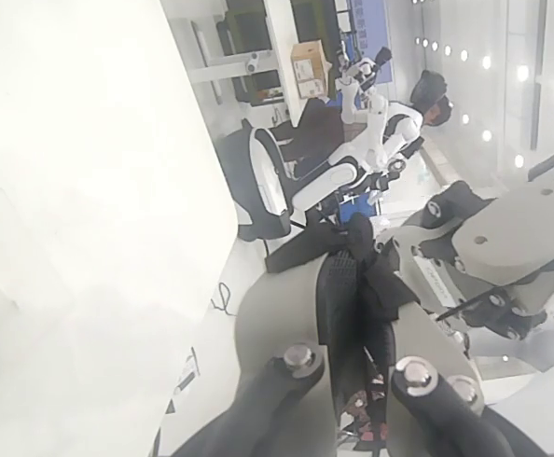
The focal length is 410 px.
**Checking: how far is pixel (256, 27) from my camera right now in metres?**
2.99

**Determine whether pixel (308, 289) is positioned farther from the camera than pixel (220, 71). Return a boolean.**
False

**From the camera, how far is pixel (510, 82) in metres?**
5.57

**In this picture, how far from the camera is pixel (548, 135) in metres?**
4.99

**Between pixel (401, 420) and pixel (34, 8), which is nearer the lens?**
pixel (401, 420)

